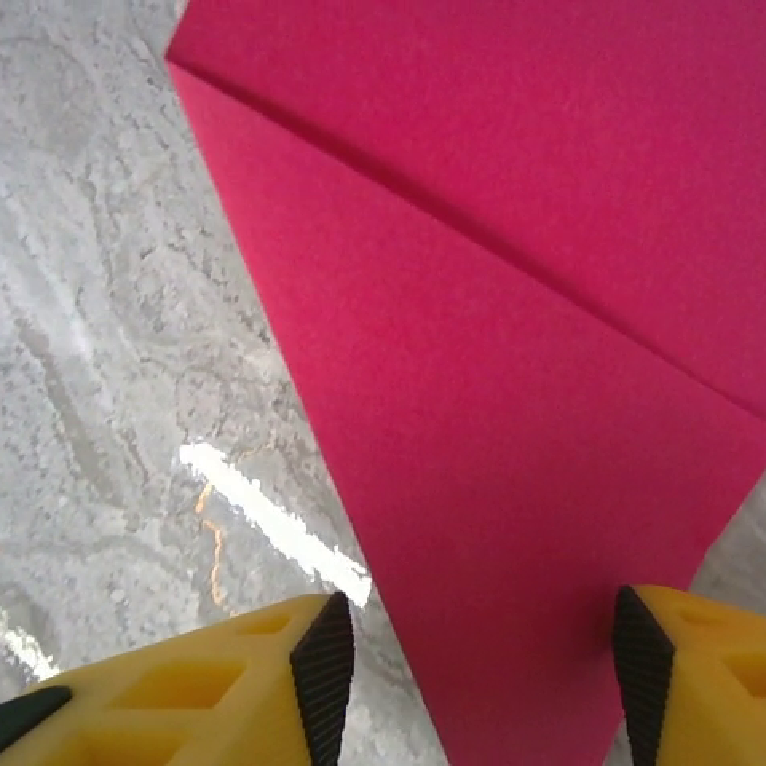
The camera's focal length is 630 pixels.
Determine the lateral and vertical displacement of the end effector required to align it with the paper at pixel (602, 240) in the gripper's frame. Move the gripper 20 millimeters to the right and 49 millimeters up.
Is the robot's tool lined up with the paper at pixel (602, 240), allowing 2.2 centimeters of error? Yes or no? no
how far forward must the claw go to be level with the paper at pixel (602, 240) 34 millimeters more.
